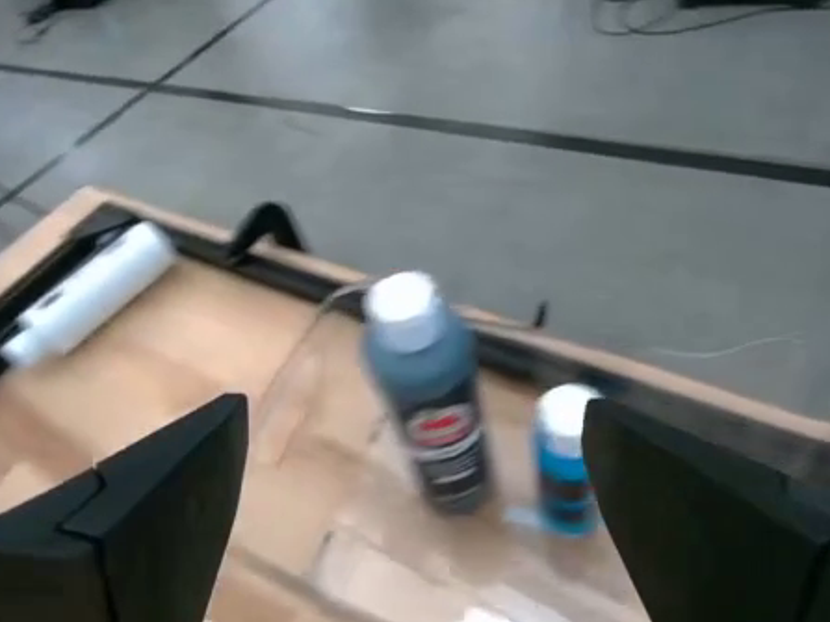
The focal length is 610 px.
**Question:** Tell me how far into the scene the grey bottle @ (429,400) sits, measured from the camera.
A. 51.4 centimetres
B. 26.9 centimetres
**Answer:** B. 26.9 centimetres

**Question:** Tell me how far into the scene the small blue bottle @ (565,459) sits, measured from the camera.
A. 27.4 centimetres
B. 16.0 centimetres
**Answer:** A. 27.4 centimetres

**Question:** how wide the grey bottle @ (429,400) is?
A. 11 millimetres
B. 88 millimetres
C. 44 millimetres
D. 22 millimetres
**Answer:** C. 44 millimetres

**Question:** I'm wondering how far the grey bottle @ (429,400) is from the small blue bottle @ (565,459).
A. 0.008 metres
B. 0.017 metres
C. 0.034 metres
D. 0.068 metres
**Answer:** D. 0.068 metres

